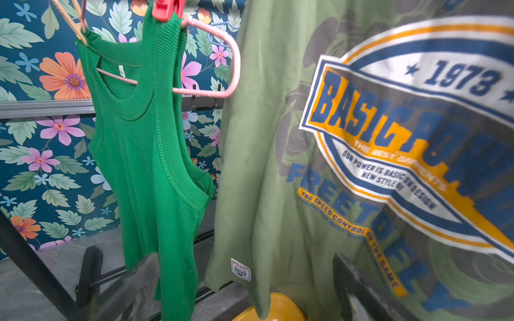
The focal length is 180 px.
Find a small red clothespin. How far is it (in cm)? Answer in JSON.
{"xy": [159, 12], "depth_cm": 14.1}
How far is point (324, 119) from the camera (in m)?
0.203
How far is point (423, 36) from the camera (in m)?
0.132
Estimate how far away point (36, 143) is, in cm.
44.3
